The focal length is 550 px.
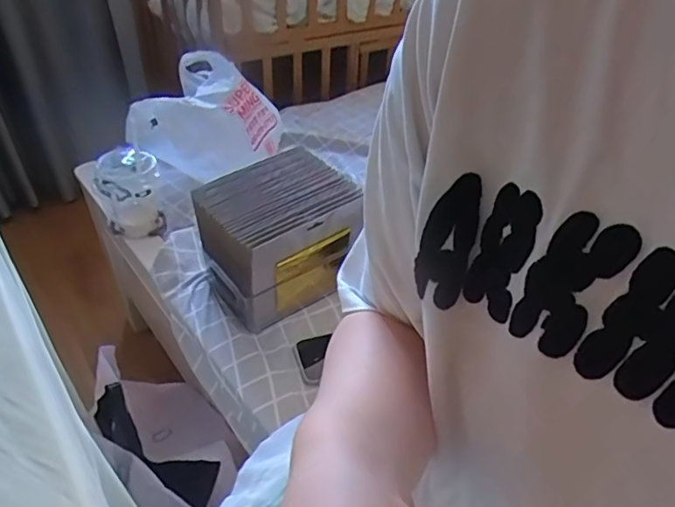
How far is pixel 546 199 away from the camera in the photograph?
238 millimetres

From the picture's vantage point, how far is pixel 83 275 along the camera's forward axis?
1.322 metres

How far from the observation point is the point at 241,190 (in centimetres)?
75.1

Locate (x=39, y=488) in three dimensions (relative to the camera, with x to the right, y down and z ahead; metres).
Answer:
(-0.124, 0.098, 0.229)

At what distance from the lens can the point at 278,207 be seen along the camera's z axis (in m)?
0.726

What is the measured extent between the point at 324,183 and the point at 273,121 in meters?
0.385

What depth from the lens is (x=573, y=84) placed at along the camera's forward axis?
0.224 metres

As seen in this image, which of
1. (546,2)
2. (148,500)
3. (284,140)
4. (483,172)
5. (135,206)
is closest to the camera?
(546,2)

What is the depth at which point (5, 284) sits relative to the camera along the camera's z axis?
34.7cm

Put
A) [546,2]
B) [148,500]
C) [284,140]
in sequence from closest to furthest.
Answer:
[546,2] < [148,500] < [284,140]

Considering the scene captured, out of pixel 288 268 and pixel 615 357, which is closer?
pixel 615 357

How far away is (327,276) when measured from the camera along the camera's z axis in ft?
2.719

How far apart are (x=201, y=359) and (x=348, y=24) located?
3.919 feet

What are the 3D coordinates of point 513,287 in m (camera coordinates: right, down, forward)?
(0.083, 0.016, 0.258)

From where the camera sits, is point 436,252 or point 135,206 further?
point 135,206

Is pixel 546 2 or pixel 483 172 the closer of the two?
pixel 546 2

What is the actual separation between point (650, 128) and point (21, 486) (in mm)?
291

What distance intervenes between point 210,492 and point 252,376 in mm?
190

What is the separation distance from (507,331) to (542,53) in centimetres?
12.7

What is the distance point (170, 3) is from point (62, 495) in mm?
1759

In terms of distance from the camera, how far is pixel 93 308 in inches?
50.35

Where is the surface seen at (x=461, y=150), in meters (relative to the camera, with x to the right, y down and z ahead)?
(0.057, -0.048, 0.255)

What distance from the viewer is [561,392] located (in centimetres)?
25.3
